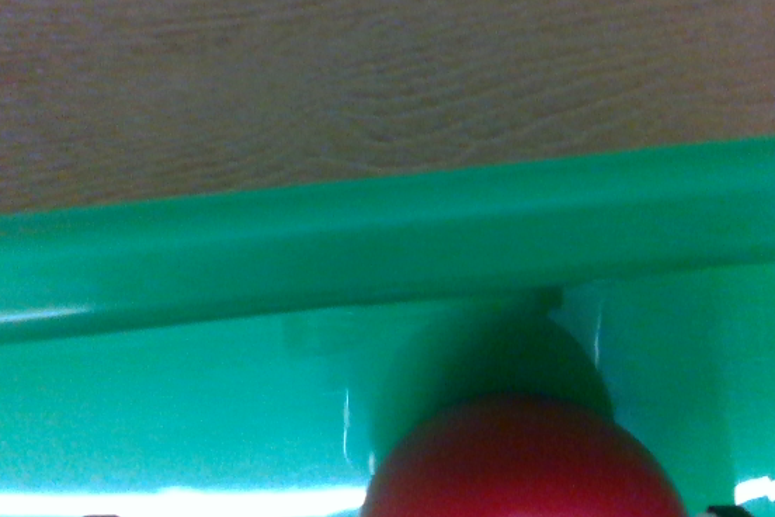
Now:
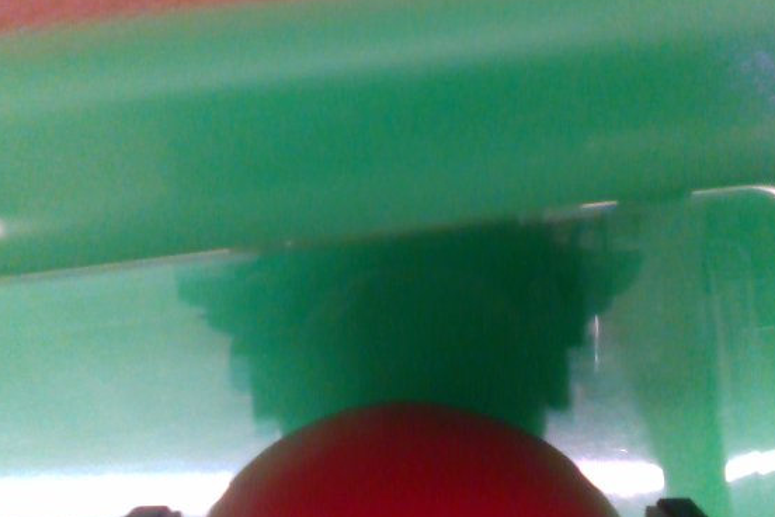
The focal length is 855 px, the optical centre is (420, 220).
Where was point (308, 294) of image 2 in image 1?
[412, 315]
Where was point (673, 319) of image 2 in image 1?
[701, 345]
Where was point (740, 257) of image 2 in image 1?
[755, 297]
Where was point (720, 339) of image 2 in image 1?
[738, 362]
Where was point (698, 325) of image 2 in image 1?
[721, 350]
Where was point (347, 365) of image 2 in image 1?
[440, 373]
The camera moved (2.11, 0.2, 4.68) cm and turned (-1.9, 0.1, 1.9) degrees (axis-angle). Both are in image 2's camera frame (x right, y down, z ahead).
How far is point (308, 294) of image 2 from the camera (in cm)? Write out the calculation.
Match in image 1: (412, 315)
Lens distortion: small
With the camera's turn undone = (412, 315) rotated by (1.9, -0.1, -1.9) degrees = (413, 287)
Shift in x = 413 - 308 = 105 px
Pixels from centre = 413 - 420 = -7 px
Depth = (focal length * move right - pixels from centre * move ahead) / shift = (855 * 2.11 - (-7) * 4.68) / 105 = (1804.05 - (-32.76)) / 105 = 1836.81 / 105 = 17.5 cm
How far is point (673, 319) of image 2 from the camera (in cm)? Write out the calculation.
Match in image 1: (701, 345)
Lens distortion: small
With the camera's turn undone = (701, 345) rotated by (1.9, -0.1, -1.9) degrees = (702, 307)
Shift in x = 702 - 673 = 29 px
Pixels from centre = 702 - 420 = 282 px
Depth = (focal length * move right - pixels from centre * move ahead) / shift = (855 * 2.11 - 282 * 4.68) / 29 = (1804.05 - 1319.76) / 29 = 484.29 / 29 = 16.7 cm
